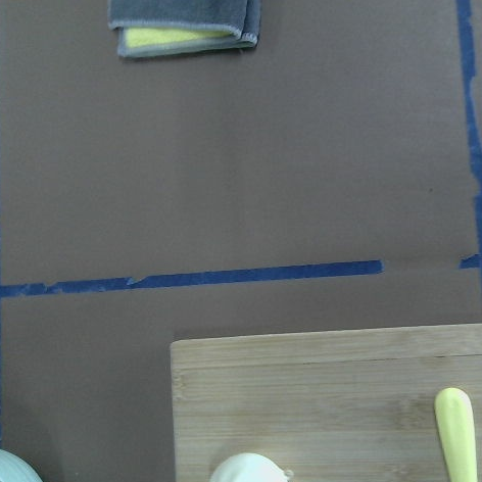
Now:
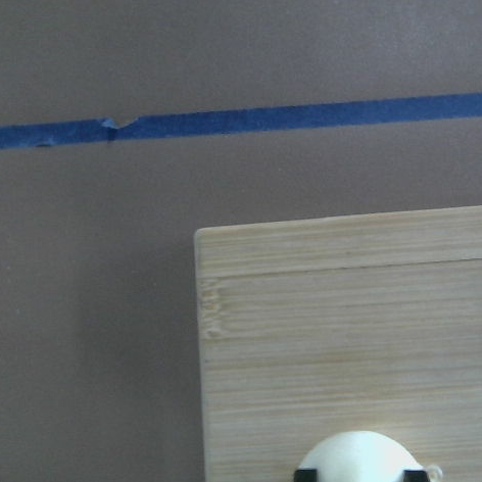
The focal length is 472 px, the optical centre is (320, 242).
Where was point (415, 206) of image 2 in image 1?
[288, 328]
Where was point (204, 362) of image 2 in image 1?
[174, 412]
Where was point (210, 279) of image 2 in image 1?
[177, 369]
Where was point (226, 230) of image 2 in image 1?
[185, 344]
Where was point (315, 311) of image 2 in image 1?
[228, 388]
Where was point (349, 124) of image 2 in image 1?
[254, 281]
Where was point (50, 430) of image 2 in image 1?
[104, 443]
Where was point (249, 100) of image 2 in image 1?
[202, 267]
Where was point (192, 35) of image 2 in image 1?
[173, 231]
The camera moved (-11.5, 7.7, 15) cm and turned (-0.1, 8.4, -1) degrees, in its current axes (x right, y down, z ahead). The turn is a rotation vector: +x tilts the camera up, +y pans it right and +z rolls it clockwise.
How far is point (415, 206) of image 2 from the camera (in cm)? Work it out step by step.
Same point in image 1: (288, 328)
Lens distortion: small
With the camera's turn undone = (288, 328) rotated by (0.1, -8.4, 1) degrees = (216, 328)
Disparity in x = 216 − 415 = -199 px
Pixels from centre = 216 − 320 = -104 px
Depth = (focal length × move right − pixels from centre × move ahead) ÷ disparity = (472 × (-11.5) − (-104) × 15) ÷ (-199) = (-5428 − (-1560)) ÷ (-199) = -3868 ÷ (-199) = 19.4 cm
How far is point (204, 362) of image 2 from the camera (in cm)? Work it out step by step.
Same point in image 1: (174, 412)
Lens distortion: small
With the camera's turn undone = (174, 412) rotated by (0.1, -8.4, 1) degrees = (91, 418)
Disparity in x = 91 − 204 = -113 px
Pixels from centre = 91 − 320 = -229 px
Depth = (focal length × move right − pixels from centre × move ahead) ÷ disparity = (472 × (-11.5) − (-229) × 15) ÷ (-113) = (-5428 − (-3435)) ÷ (-113) = -1993 ÷ (-113) = 17.6 cm
